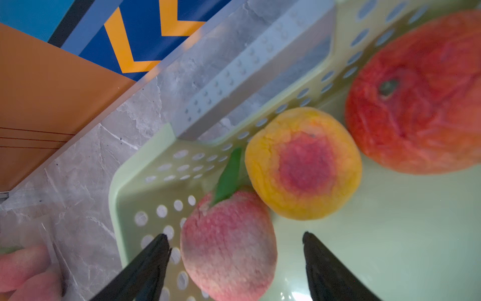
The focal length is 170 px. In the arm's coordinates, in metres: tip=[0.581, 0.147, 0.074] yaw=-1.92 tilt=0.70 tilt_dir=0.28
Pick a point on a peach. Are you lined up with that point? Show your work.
Peach: at (229, 245)
Where the gripper would land, going straight down: (236, 243)
Gap right in the image ≈ -0.001 m
Gap up in the image ≈ 0.001 m
Image right, in the arm's axes = (cos(yaw), sin(yaw)) = (cos(-1.92), sin(-1.92)) = (-0.342, -0.940)
Image up, in the arm's axes = (-sin(yaw), cos(yaw)) = (0.940, -0.342)
Move = gap right × image right + gap up × image up = -0.001 × (-0.342, -0.940) + 0.001 × (0.940, -0.342) = (0.001, 0.001) m
Target = tip + move = (0.581, 0.147) + (0.001, 0.001) = (0.582, 0.148) m
Distance to move = √(0.001² + 0.001²) = 0.001 m
Lined up (within 0.02 m)? 0.001 < 0.02, so yes
